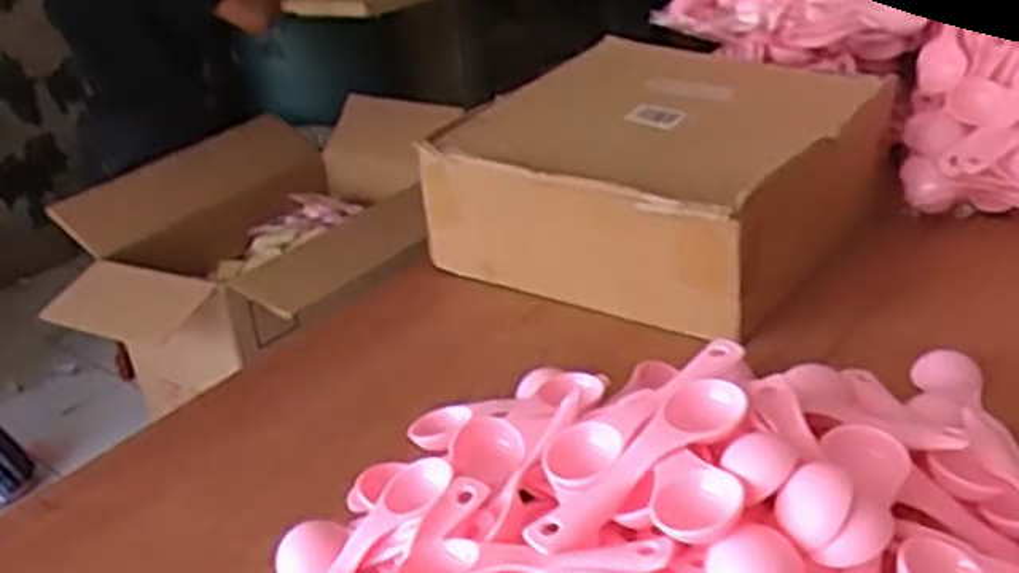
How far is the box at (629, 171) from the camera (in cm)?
76.7
